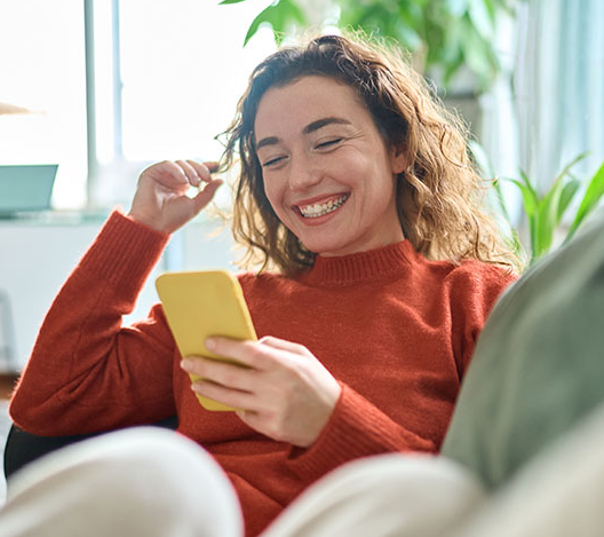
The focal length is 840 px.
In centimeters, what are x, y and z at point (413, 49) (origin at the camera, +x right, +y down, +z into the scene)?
(34, -66, 252)

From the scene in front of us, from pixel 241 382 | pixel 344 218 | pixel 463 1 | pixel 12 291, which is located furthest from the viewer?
pixel 12 291

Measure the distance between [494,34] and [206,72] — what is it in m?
2.20

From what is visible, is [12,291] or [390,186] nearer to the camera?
[390,186]

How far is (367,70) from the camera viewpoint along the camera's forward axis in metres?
1.34

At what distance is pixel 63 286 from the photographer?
4.33 feet

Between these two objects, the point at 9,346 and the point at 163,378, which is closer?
the point at 163,378

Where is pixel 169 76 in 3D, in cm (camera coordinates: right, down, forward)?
(-74, -108, 474)

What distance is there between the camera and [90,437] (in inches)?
48.5

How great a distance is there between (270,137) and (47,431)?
0.55 meters

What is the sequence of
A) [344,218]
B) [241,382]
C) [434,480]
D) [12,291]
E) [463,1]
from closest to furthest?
[434,480] < [241,382] < [344,218] < [463,1] < [12,291]

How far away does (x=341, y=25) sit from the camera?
2.59m

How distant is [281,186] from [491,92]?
7.04 feet

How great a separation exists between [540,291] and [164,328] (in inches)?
28.2

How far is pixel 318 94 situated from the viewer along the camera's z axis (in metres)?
1.29

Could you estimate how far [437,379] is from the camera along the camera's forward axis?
1.14 meters

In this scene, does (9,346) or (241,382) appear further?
(9,346)

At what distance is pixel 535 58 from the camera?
117 inches

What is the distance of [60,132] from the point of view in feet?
16.0

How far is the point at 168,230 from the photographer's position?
4.54 feet

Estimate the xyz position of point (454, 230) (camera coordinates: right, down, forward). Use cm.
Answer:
(26, -6, 141)

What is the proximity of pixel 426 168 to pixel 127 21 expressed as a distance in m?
3.80

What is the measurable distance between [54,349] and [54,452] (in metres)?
0.18
